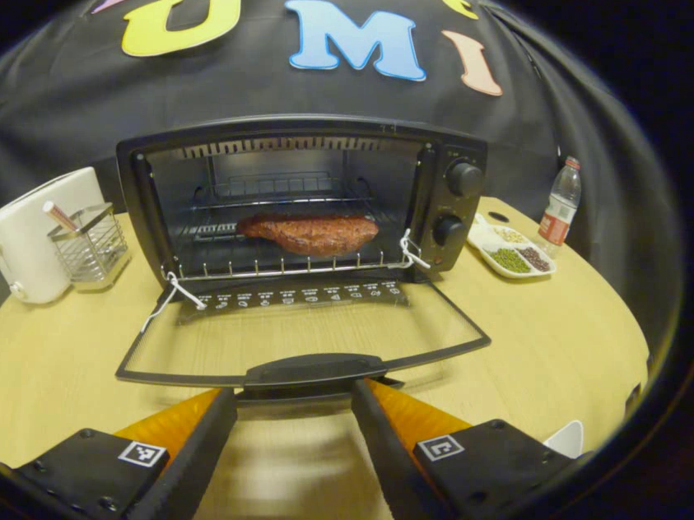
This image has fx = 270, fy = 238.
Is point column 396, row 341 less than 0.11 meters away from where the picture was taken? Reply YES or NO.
NO.
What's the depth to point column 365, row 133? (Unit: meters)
0.200 meters.
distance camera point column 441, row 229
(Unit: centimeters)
27.9 centimeters.
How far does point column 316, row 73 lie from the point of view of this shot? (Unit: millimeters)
453 millimeters.
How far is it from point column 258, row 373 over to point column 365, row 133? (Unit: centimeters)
22.3 centimeters.
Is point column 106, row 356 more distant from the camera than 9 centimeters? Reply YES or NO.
YES.
